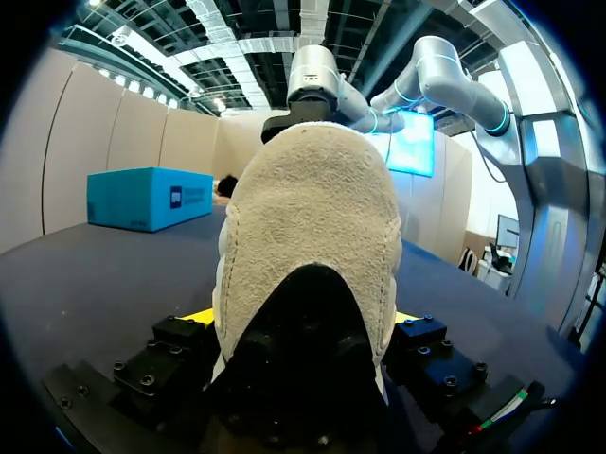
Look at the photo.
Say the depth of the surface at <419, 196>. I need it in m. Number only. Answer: 2.007
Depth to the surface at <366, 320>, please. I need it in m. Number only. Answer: 0.056
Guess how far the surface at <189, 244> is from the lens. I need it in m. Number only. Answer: 0.311
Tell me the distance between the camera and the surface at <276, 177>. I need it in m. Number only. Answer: 0.061
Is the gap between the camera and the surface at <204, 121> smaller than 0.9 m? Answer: no
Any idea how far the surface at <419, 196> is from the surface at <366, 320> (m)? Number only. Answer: 2.414
